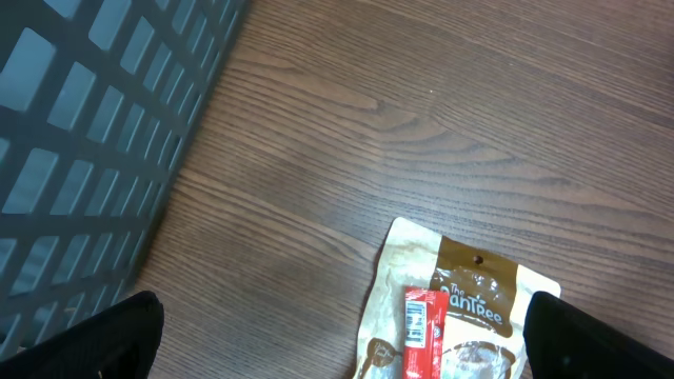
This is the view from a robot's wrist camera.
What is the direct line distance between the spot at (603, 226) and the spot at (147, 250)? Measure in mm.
398 millimetres.
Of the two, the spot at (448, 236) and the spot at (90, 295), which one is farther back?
The spot at (448, 236).
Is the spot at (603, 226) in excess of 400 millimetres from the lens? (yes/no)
No.
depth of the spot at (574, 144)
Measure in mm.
310 millimetres.
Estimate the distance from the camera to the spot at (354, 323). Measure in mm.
287 millimetres.
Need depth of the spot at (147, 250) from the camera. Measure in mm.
287 millimetres.
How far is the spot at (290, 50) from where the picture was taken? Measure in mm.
314 millimetres.
